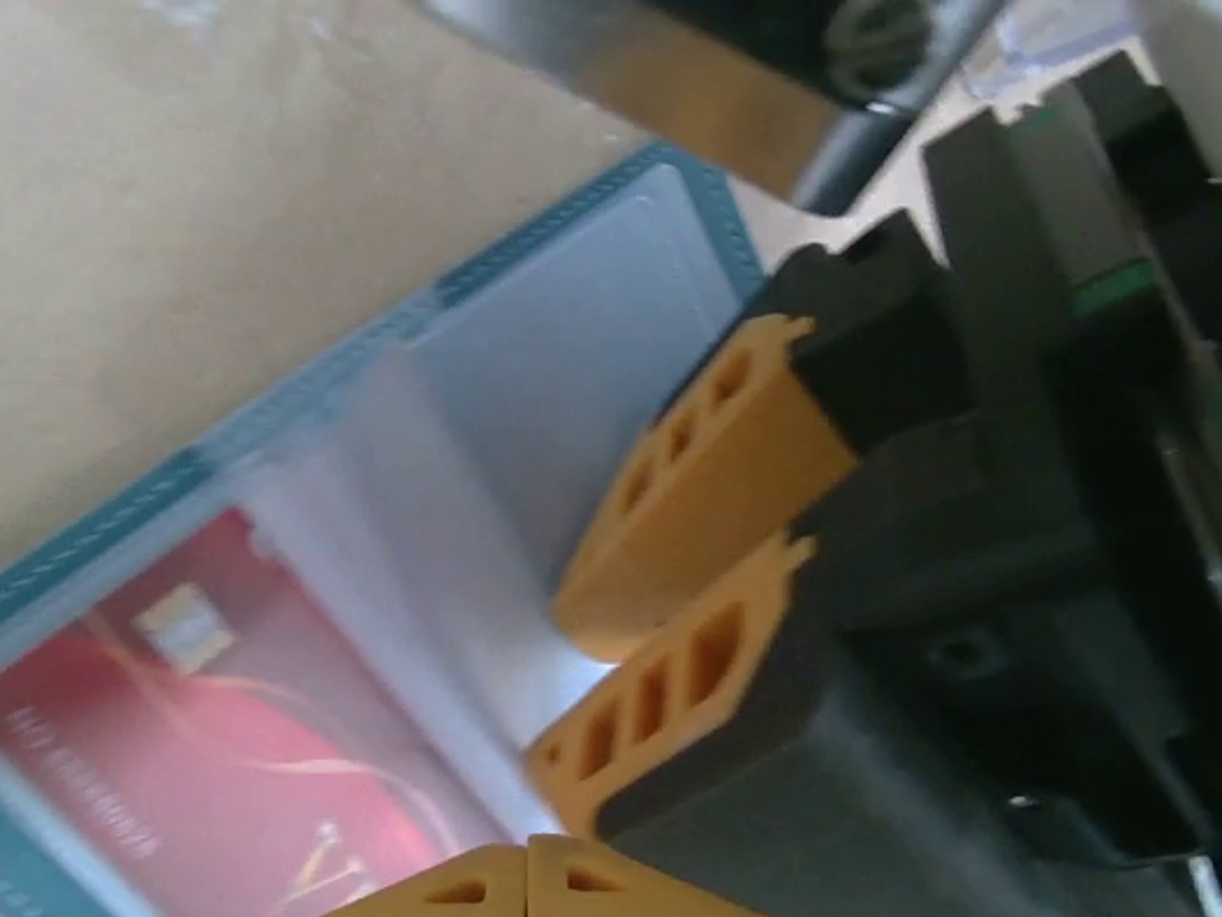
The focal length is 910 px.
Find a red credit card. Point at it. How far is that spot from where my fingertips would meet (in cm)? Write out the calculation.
Where the fingertips would meet: pixel (521, 879), depth ≈ 9.4 cm
Red credit card: pixel (211, 735), depth ≈ 12.4 cm
Ahead = object depth − fingertip depth = 12.4 − 9.4 = 3.0 cm
Right of the fingertips ≈ -4.2 cm
Down from the fingertips ≈ -0.9 cm
Total distance = √(ahead² + right² + down²) = √(3.0² + (-4.2)² + (-0.9)²) = 5.2 cm
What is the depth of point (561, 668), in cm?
15.5
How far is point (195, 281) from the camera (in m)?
0.124
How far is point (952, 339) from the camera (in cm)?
10.3
